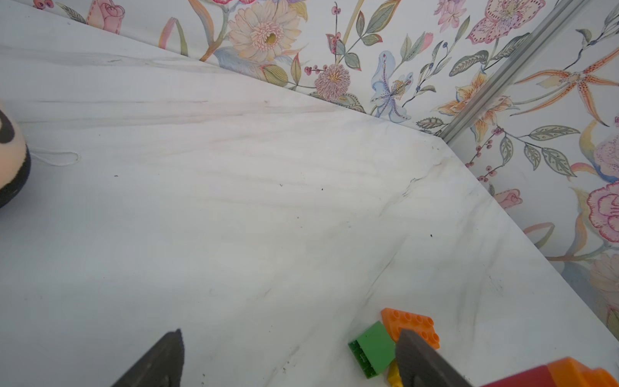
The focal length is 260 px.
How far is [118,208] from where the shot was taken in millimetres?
225

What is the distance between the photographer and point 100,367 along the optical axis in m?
0.16

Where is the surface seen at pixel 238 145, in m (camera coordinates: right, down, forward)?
(-0.102, -0.063, 0.362)

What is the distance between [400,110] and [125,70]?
2.178 feet

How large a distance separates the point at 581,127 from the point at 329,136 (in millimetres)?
595

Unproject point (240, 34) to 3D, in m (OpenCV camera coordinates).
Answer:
(-0.134, -0.286, 0.495)

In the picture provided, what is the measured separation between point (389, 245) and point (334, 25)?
42.9cm

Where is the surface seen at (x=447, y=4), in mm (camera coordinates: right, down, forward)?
(294, -381, 589)

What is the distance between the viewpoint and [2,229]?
175 millimetres

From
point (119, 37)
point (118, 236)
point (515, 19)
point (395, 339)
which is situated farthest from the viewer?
point (515, 19)

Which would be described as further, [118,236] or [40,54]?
[40,54]

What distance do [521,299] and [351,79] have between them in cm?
52.4

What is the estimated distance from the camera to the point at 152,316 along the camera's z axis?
18.7 centimetres

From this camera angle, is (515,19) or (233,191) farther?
(515,19)

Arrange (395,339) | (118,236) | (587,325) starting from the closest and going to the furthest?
(118,236)
(395,339)
(587,325)

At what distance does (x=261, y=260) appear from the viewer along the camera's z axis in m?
0.26

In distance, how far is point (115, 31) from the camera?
424mm

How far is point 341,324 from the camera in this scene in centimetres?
25.8

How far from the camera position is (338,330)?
0.25 meters

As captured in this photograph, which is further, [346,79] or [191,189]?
[346,79]

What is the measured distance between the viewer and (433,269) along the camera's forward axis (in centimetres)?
38.6

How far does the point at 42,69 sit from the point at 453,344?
1.872 ft

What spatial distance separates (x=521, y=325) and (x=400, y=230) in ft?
0.69
